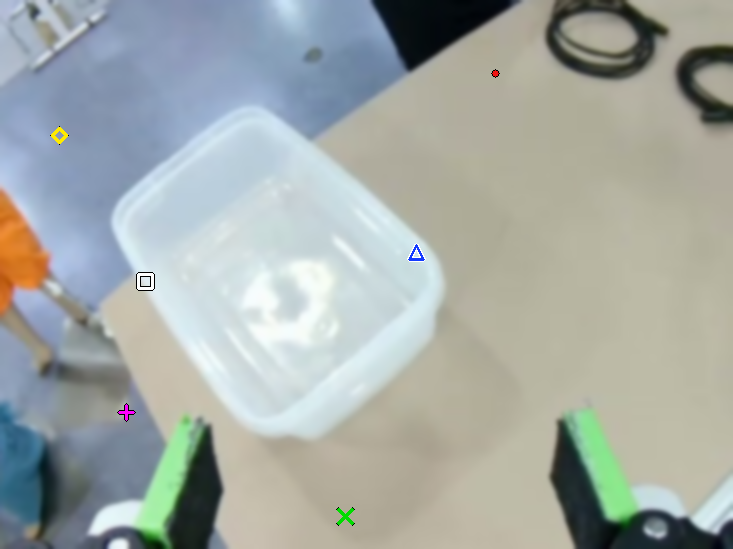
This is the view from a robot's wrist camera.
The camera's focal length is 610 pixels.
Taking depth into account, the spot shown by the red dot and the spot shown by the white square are 496 mm apart.
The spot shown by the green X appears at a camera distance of 520 mm.
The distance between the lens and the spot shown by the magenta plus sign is 1697 mm.
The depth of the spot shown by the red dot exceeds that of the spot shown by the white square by 187 mm.
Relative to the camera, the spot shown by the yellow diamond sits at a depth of 2491 mm.
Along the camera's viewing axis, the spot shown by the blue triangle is 504 mm out.
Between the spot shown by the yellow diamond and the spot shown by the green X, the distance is 2551 mm.
